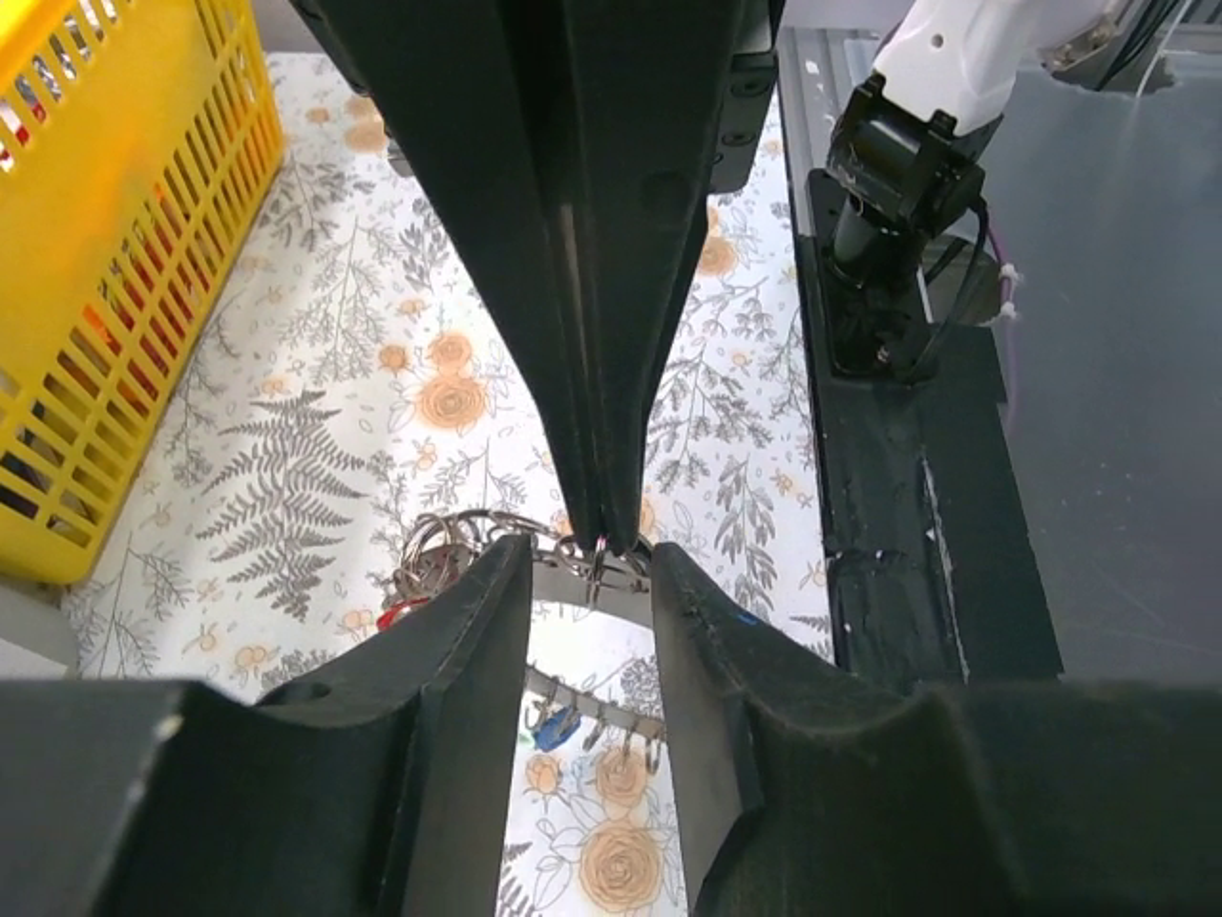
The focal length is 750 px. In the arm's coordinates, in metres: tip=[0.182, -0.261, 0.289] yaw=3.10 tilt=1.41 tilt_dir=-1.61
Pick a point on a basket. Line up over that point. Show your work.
Basket: pixel (142, 142)
Spot straight below the gripper: (594, 771)
Gap right in the picture ≈ -0.254 m
Gap up in the picture ≈ 0.303 m
Picture right, in the arm's axes = (cos(yaw), sin(yaw)) = (cos(3.10), sin(3.10)) = (-0.999, 0.042)
Picture up, in the arm's axes = (-sin(yaw), cos(yaw)) = (-0.042, -0.999)
Move = gap right * picture right + gap up * picture up = -0.254 * (-0.999, 0.042) + 0.303 * (-0.042, -0.999) = (0.241, -0.313) m
New position = tip + move = (0.182, -0.261) + (0.241, -0.313) = (0.423, -0.574) m
Distance to move = sqrt(0.241^2 + (-0.313)^2) = 0.395 m
Already lined up (within 0.02 m)? 0.395 >= 0.02, so no
